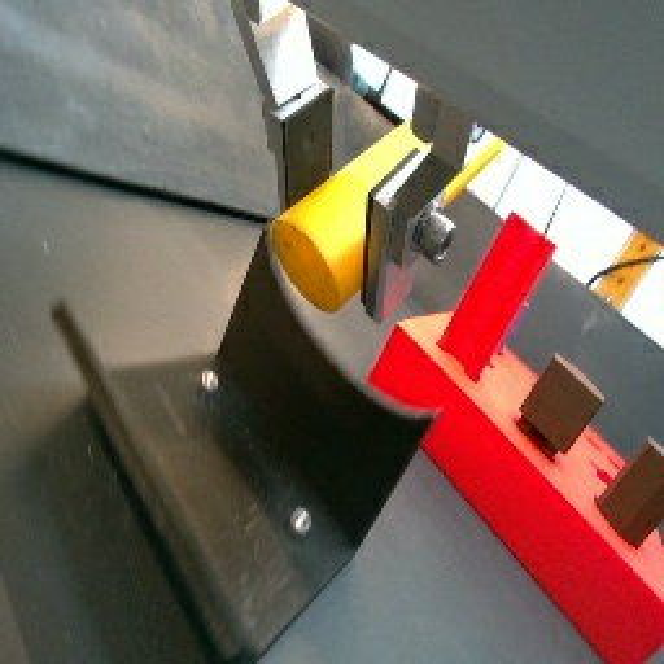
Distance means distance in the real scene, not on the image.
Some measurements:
the point at (172,271) to the point at (595,621) dist:
34.2 cm.
the point at (123,603) distance to camera:
13.6 cm.
the point at (304,92)/the point at (595,621) farther from lens:
The point at (595,621).
the point at (263,509) z-depth:
18.6 cm.
distance from the point at (263,509) to the point at (304,92):
13.4 cm.
